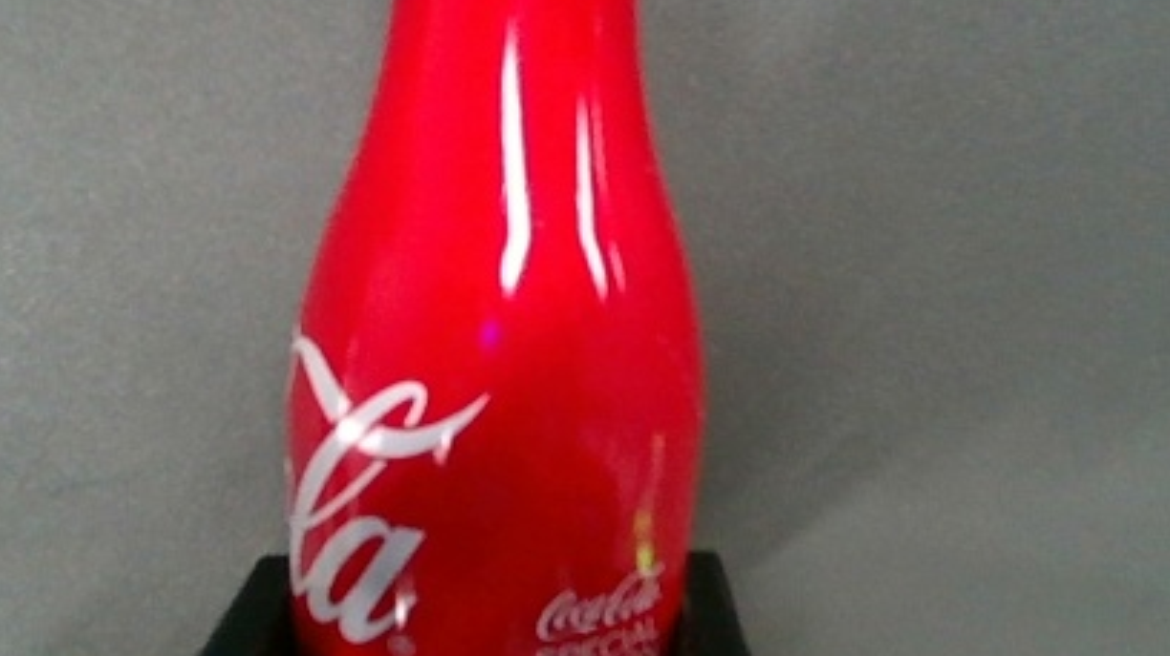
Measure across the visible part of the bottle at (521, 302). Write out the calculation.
True size ≈ 4.4 cm
Edges: (302, 302), (695, 302)
Size in pixels = 695 - 302 = 393 px
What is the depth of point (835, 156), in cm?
16.0
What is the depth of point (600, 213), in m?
0.115
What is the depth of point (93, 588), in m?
0.166
